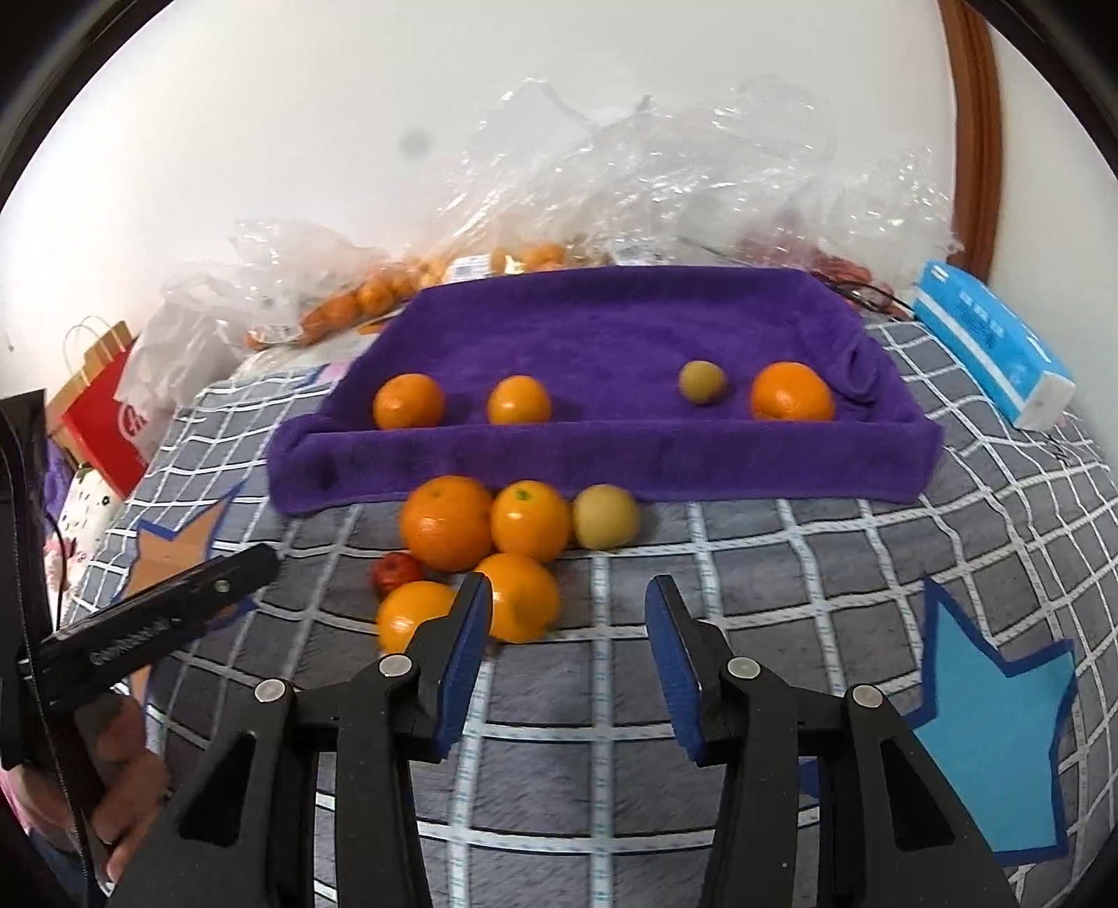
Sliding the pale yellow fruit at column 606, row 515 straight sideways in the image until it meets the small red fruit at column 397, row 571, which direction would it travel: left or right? Left.
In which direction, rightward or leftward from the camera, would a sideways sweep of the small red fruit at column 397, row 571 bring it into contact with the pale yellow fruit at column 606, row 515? Rightward.
